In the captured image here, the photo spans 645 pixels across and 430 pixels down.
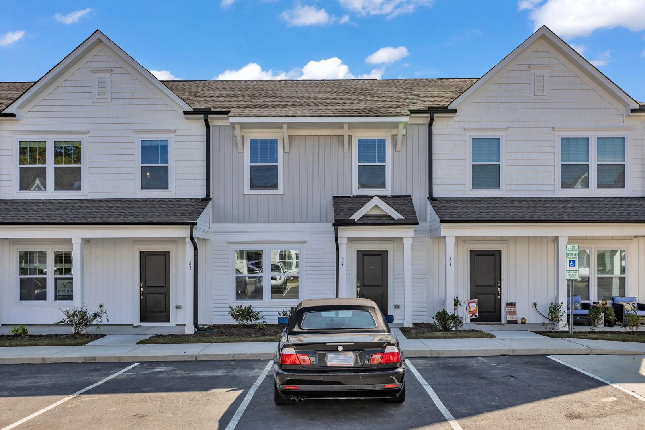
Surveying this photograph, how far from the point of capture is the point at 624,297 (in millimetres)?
14375

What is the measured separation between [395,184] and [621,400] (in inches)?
332

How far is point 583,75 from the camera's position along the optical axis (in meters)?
14.4

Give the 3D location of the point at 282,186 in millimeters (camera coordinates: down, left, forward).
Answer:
(-829, 1154, 14492)

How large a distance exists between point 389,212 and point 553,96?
6.01 meters

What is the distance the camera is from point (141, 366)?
983cm

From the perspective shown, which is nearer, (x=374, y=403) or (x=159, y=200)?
(x=374, y=403)

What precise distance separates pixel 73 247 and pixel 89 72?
5.13 meters

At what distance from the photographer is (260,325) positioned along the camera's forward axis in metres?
13.3

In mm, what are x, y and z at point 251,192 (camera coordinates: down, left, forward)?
(-666, 2057, 14484)

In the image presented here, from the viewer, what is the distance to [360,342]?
21.1ft

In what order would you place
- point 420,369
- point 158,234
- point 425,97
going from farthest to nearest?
point 425,97 > point 158,234 > point 420,369

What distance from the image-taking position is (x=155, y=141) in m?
14.6

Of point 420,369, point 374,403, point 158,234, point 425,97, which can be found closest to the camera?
point 374,403

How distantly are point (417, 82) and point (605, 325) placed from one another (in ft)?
31.7

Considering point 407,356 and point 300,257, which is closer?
point 407,356

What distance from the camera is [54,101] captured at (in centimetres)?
1453

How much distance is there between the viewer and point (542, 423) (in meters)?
6.31

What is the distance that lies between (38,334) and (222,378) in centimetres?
704

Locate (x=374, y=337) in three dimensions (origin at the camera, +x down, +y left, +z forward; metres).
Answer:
(1.62, -0.70, 6.62)

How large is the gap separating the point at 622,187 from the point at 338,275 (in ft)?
28.4

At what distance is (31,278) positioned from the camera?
1464cm
